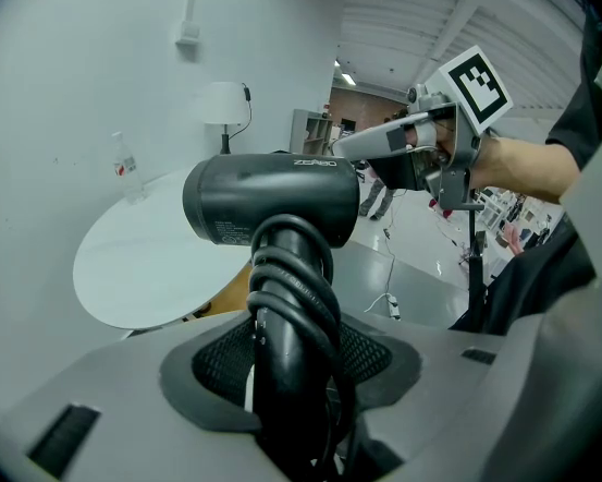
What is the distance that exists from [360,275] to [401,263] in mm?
520

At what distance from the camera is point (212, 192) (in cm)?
10.4

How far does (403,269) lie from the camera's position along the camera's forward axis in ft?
4.651

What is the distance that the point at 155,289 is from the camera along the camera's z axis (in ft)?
0.753

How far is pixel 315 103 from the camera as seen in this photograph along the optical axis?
4.608 ft

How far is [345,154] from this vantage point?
0.492 feet

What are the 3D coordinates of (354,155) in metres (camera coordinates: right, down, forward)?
(0.054, -0.084, 0.148)

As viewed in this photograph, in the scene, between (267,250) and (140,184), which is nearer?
(267,250)

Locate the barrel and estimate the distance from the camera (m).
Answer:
(269, 197), 0.107 m

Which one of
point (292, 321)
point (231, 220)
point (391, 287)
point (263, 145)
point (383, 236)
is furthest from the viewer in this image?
point (383, 236)

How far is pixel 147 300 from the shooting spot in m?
0.211

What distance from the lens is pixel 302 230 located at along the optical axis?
0.107m

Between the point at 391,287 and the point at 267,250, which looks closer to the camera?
the point at 267,250

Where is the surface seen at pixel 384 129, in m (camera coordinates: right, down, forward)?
(0.081, -0.104, 0.129)

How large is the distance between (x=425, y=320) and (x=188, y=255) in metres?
1.519

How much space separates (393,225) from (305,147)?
1745 millimetres

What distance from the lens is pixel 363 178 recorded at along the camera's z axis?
3520 millimetres

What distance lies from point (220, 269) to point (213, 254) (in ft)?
0.144
